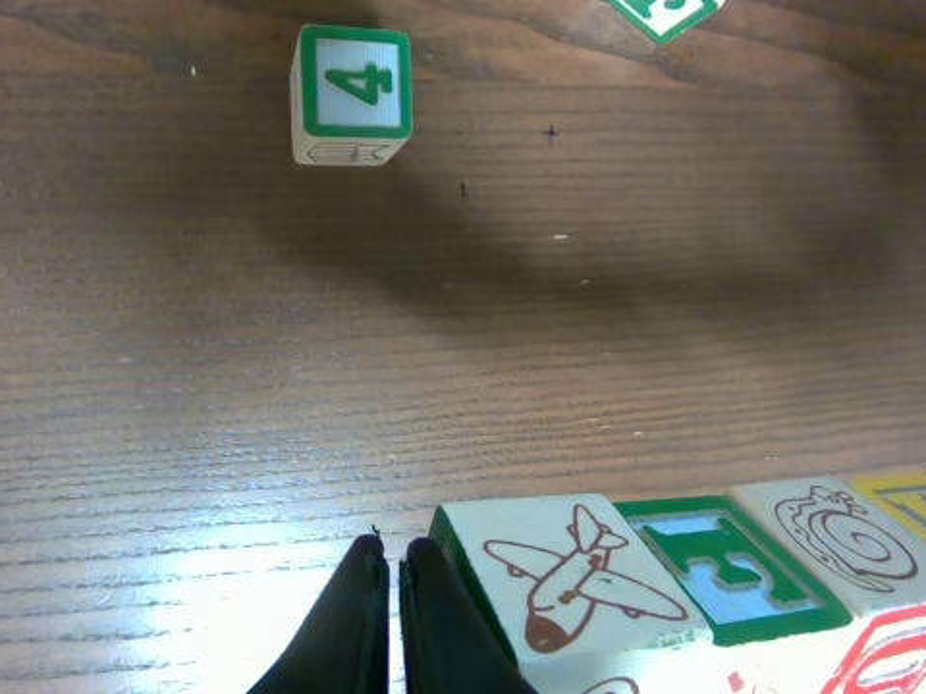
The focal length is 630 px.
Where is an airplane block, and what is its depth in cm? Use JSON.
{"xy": [600, 629], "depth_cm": 8.5}
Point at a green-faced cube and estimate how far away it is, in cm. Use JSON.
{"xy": [352, 60], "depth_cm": 16.3}
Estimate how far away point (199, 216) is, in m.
0.186
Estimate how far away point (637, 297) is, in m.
0.225
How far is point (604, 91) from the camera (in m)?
0.219
